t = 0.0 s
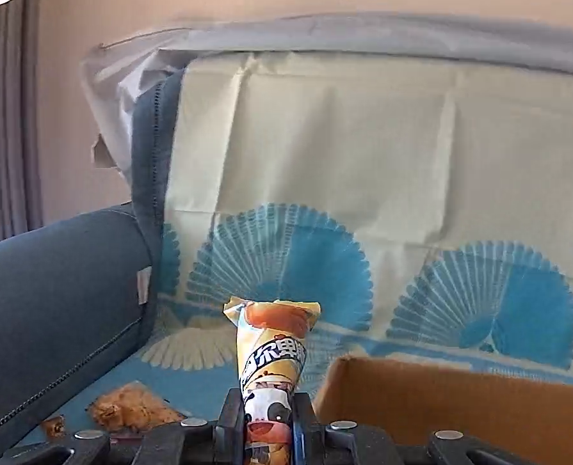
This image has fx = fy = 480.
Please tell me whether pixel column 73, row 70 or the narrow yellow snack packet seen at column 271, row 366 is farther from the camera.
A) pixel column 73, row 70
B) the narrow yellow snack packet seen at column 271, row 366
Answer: A
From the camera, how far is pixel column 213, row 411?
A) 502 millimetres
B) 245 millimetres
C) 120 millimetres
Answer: A
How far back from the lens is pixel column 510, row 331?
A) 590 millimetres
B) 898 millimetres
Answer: A
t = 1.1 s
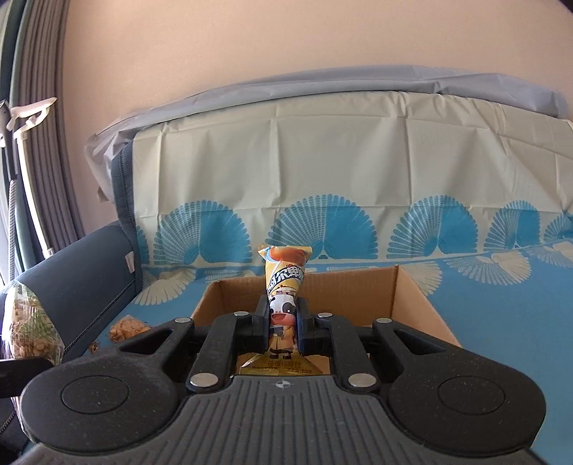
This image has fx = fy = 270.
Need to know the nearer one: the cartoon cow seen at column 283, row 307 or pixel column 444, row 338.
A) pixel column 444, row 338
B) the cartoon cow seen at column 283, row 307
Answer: B
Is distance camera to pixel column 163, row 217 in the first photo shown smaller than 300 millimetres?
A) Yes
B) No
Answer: B
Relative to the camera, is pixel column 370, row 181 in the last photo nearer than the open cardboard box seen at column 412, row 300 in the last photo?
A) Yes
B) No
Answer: B
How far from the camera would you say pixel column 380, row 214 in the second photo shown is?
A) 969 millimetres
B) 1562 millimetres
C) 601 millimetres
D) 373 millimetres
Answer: C
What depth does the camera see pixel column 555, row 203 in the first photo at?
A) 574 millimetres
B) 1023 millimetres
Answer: A
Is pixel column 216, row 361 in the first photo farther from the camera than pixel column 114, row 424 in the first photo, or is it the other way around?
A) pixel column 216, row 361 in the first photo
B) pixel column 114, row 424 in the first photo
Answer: A
